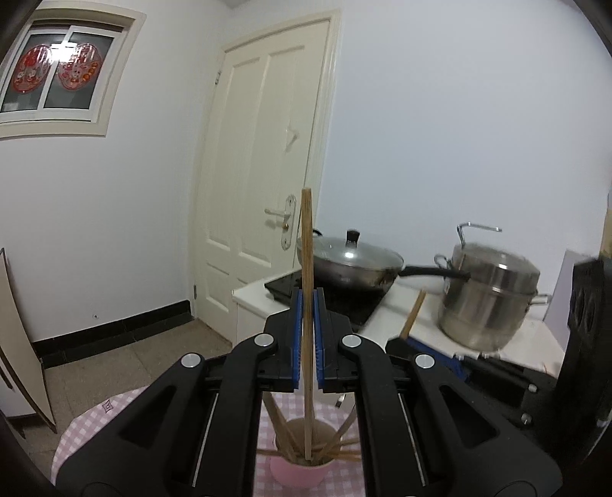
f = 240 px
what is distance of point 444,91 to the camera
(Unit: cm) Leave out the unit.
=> 66.3
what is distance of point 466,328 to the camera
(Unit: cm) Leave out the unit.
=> 43.7
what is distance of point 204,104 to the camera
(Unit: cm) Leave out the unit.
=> 131.9
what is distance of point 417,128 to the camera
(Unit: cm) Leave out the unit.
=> 74.3
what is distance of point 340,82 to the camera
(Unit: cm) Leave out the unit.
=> 86.8
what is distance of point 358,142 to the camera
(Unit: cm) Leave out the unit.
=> 86.7
